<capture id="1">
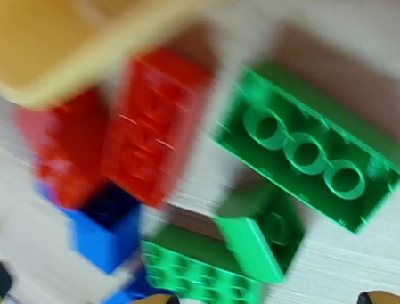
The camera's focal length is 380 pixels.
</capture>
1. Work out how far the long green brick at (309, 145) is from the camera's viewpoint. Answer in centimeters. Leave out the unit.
13
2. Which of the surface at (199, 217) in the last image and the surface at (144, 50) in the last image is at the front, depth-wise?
surface at (144, 50) in the last image
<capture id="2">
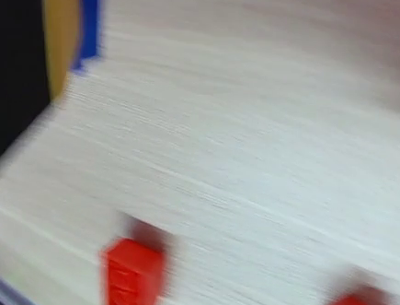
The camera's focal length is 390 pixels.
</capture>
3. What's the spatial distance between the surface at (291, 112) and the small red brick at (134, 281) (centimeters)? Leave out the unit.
12
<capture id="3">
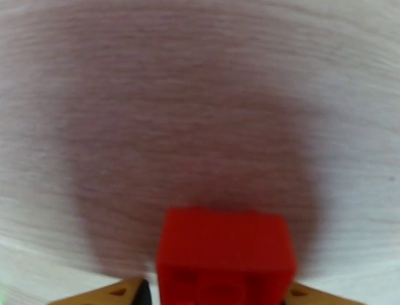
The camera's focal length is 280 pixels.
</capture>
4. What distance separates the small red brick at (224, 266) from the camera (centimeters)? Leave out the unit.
6
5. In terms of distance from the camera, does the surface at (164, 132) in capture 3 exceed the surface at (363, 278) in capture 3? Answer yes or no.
No.
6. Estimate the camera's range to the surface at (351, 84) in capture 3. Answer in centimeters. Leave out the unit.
6
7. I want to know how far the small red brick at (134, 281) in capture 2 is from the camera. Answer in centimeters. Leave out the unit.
21
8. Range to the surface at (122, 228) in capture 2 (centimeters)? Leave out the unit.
23
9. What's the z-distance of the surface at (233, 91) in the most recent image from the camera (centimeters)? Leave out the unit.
6
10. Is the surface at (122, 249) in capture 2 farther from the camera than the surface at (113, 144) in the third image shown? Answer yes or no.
Yes.
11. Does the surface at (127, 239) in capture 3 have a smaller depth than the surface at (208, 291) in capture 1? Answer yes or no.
Yes.
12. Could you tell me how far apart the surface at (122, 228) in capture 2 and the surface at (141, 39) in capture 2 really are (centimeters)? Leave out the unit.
11
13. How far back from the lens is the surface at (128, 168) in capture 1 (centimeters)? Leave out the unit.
17
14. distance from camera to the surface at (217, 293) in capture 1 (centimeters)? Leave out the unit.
18
